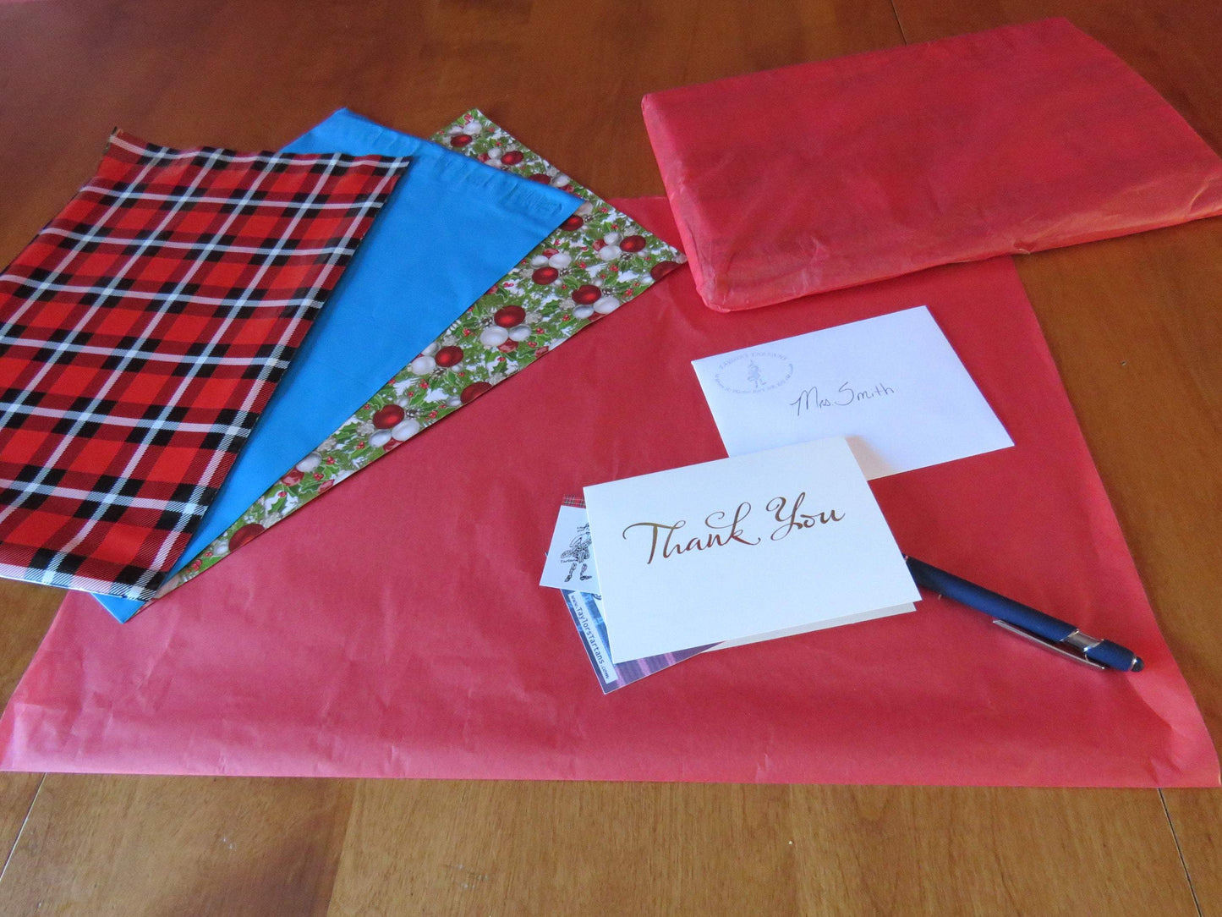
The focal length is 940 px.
- Which of these is closer to the viewer: pixel column 884, row 77 or the dark blue pen barrel at column 990, row 601?
A. pixel column 884, row 77
B. the dark blue pen barrel at column 990, row 601
- B
- The silver pen clip closer than 0.9m to the lens?
A. Yes
B. No
- A
- How far into the scene is the blue ballpoint pen, counting from the camera?
A. 0.19m
B. 0.37m
- B
- Find the depth of pixel column 200, row 774.
A. 0.20m
B. 0.76m
C. 1.49m
D. 0.39m
- D
- Let me know the depth of pixel column 16, row 734.
A. 0.40m
B. 0.69m
- A
- What's the 3D distance pixel column 16, row 734 to the silver pen clip at column 1049, row 645?
A. 0.75m
B. 0.43m
- B
- how far pixel column 809, row 483 from the dark blue pen barrel at column 990, row 601
A. 0.09m
B. 0.06m
- A
- Checking: how far is pixel column 809, row 483 from my camera right now?
A. 0.20m
B. 0.41m
C. 0.10m
D. 0.05m
- B
